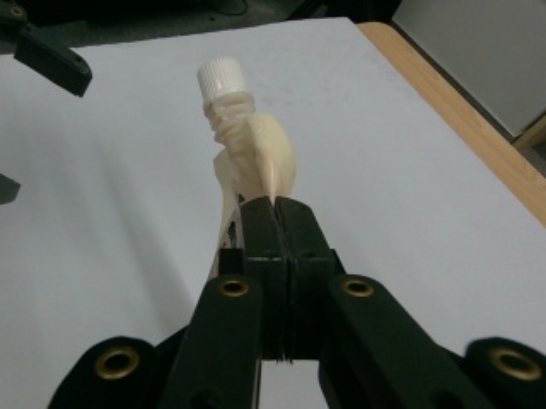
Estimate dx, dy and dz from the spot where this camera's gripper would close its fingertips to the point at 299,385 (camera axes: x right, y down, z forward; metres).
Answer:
(0.018, 0.109, 0.124)

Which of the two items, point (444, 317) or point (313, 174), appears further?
point (313, 174)

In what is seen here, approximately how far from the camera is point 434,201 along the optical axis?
1.151 feet

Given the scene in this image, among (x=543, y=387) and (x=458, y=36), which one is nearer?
(x=543, y=387)

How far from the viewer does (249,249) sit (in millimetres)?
79

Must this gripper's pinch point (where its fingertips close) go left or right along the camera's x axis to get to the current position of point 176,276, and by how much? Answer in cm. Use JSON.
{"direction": "left", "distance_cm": 6.7}

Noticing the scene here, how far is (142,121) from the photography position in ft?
1.067

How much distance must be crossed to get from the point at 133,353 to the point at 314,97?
1.211ft

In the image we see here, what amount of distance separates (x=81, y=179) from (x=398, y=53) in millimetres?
423

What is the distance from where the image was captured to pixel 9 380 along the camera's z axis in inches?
7.83

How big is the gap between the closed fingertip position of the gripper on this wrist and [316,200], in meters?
0.212

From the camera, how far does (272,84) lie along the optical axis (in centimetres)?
39.2

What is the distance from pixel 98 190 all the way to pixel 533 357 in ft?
0.926

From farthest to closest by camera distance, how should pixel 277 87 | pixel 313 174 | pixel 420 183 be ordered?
1. pixel 277 87
2. pixel 420 183
3. pixel 313 174

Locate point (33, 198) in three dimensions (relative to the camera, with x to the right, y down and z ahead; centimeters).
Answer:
(-18.0, -0.4, 26.1)

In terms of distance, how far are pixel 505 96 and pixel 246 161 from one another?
1.514 m

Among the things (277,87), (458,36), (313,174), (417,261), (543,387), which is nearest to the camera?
(543,387)

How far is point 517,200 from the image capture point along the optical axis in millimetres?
377

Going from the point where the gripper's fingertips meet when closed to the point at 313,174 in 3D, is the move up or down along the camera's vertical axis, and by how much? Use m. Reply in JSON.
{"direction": "up", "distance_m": 0.033}

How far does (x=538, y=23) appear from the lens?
1.187 m

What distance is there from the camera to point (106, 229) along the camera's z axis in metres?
0.263

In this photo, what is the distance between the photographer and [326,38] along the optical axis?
0.461 meters

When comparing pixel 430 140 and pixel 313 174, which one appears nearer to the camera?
pixel 313 174

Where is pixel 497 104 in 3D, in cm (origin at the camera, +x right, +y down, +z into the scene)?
(78.3, -35.1, 136.8)

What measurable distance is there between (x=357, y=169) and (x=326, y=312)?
11.46 inches

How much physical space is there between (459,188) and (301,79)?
19.4 cm

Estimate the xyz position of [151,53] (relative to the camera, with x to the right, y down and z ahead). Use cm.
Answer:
(-12.8, -15.8, 37.7)
